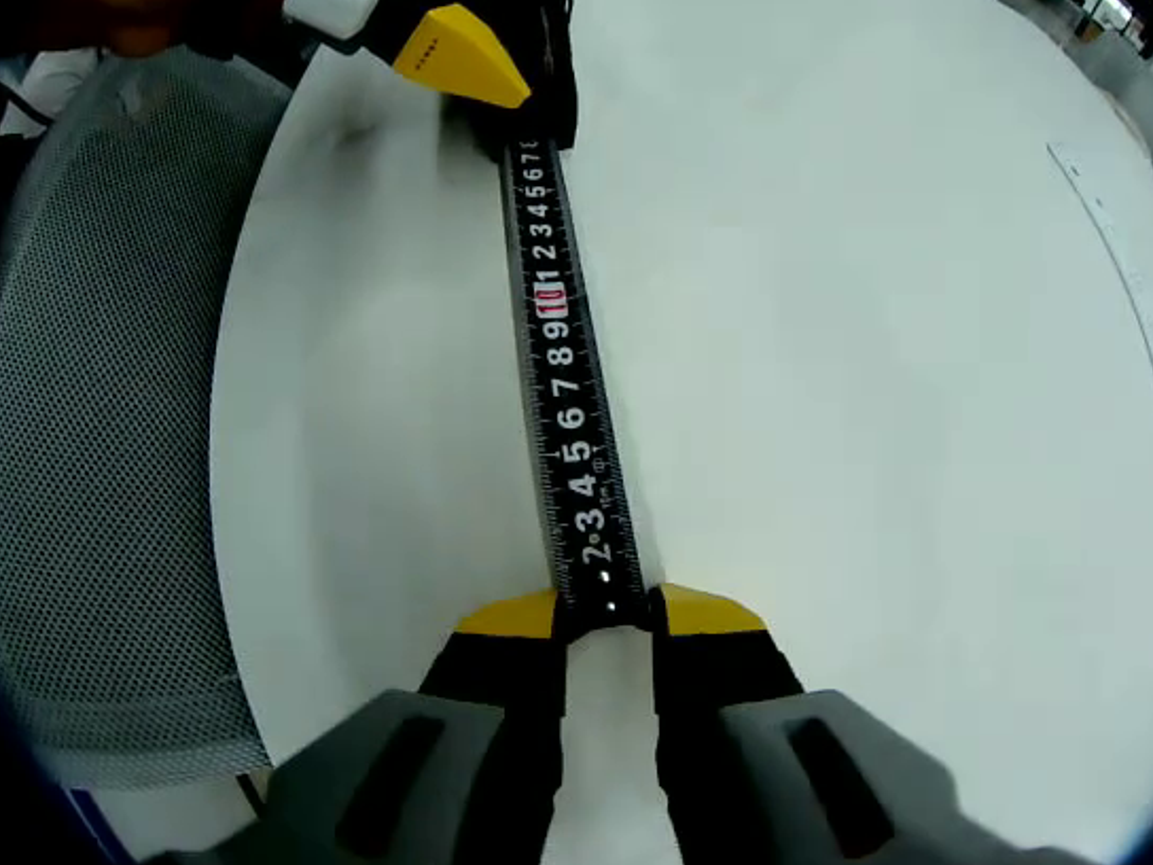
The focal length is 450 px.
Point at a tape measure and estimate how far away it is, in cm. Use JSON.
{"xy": [586, 505], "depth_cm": 11.9}
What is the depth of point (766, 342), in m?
0.146
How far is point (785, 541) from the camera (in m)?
0.126
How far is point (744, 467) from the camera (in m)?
0.134
